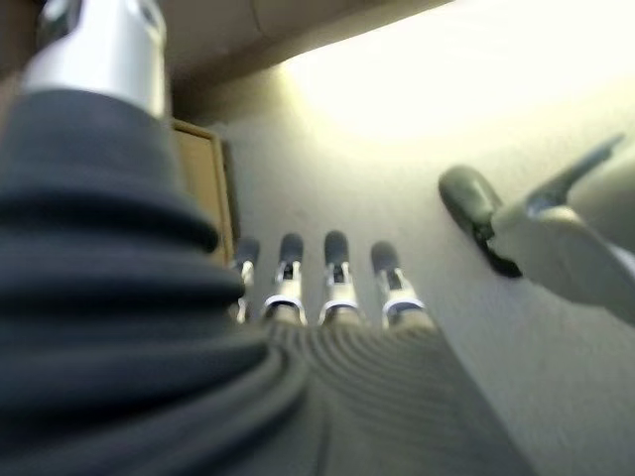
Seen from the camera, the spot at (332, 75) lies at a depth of 47 cm.
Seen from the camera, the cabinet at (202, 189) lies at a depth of 48 cm.
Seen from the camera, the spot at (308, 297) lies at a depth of 51 cm.
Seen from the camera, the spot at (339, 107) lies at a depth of 48 cm.
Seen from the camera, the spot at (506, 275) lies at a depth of 41 cm.
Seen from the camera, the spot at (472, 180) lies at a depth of 41 cm.
